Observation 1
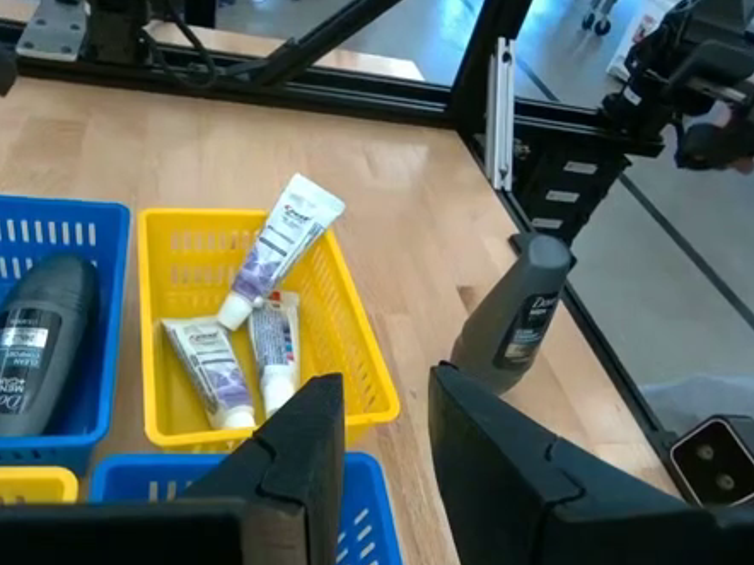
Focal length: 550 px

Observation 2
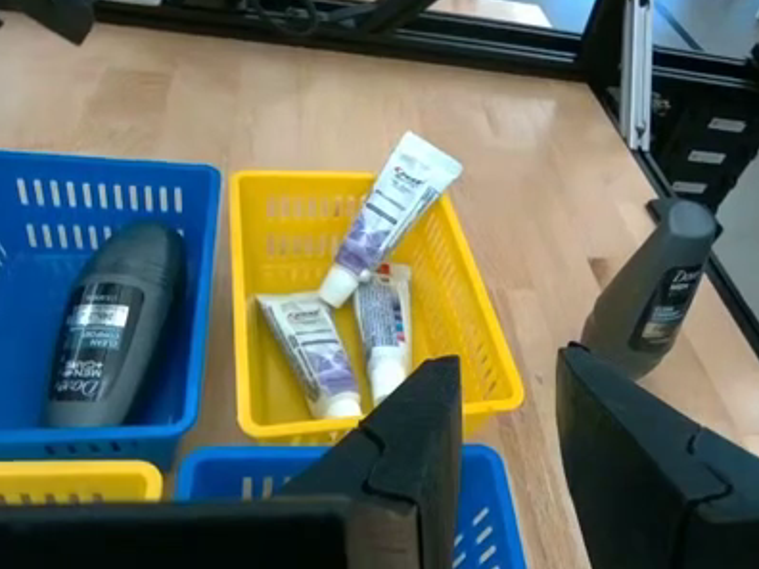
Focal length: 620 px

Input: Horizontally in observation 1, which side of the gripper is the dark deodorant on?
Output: left
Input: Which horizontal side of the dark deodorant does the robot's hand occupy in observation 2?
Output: right
